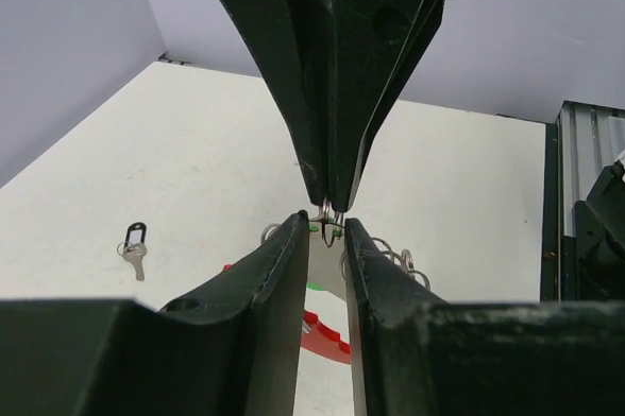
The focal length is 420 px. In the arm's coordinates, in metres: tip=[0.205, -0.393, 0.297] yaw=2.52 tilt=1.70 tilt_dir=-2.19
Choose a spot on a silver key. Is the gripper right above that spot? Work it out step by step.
Silver key: at (133, 254)
Where the gripper would land: (323, 224)
Error right in the picture ≈ -0.249 m
Error up in the picture ≈ 0.189 m (measured parallel to the ground, though from here the point appears below the landing spot)
Picture right, in the arm's axes = (cos(yaw), sin(yaw)) = (cos(2.52), sin(2.52)) = (-0.813, 0.582)
Picture up, in the arm's axes = (-sin(yaw), cos(yaw)) = (-0.582, -0.813)
Move = error right × picture right + error up × picture up = -0.249 × (-0.813, 0.582) + 0.189 × (-0.582, -0.813) = (0.092, -0.299) m
Target = tip + move = (0.205, -0.393) + (0.092, -0.299) = (0.297, -0.692) m
Distance to move = √(0.092² + (-0.299)²) = 0.313 m
Lined up (within 0.02 m)? 0.313 ≥ 0.02, so no
